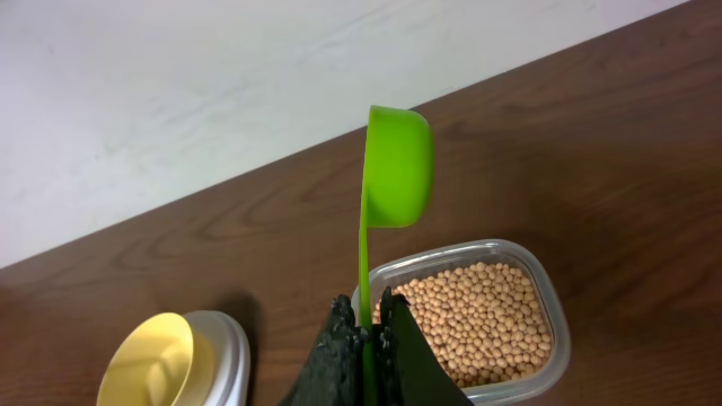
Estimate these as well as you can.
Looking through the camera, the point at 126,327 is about 54.3 cm away.
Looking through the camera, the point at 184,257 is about 58.0 cm away.
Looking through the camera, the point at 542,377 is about 23.3 cm away.
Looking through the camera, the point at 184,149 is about 59.9 cm away.
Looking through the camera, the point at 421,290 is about 32.3 cm away.
